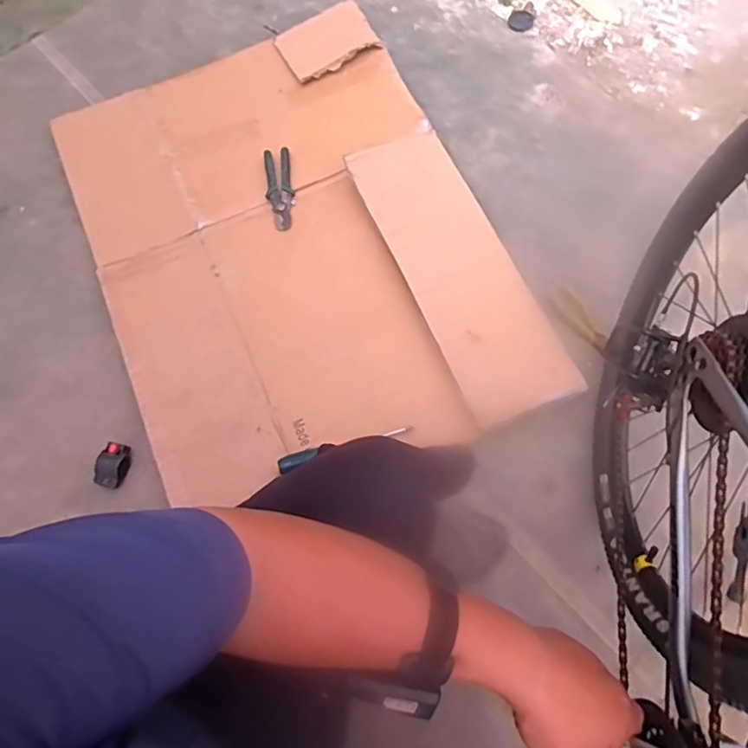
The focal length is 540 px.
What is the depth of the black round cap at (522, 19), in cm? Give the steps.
Edge pixels: (507, 21), (534, 21)
Real span across the line of sight ≈ 6.2 cm
Span in the image = 534 − 507 = 27 px
Depth = focal length × real span / span in the image = 540 × 6.2 / 27 = 124.0 cm
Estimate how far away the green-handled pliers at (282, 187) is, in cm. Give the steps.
Edge pixels: (269, 150), (279, 231)
Real span across the line of sight ≈ 15.9 cm
Span in the image = √((279 − 269)² + (231 − 150)²) = 82 px
Depth = focal length × real span / span in the image = 540 × 15.9 / 82 = 104.7 cm
